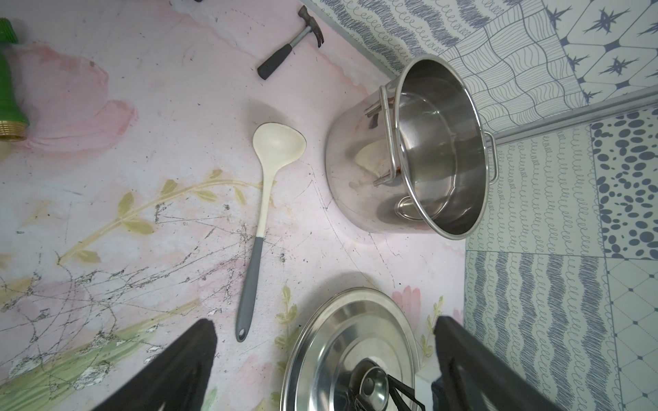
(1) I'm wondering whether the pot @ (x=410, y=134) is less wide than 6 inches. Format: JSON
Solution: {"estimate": false}
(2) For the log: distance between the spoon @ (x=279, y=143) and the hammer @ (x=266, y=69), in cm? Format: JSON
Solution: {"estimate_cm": 11.7}
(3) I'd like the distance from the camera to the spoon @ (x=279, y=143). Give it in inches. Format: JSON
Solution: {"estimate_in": 13.7}
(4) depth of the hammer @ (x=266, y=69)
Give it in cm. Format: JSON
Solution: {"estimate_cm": 36.5}
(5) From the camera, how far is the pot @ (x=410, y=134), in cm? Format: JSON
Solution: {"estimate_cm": 52.2}
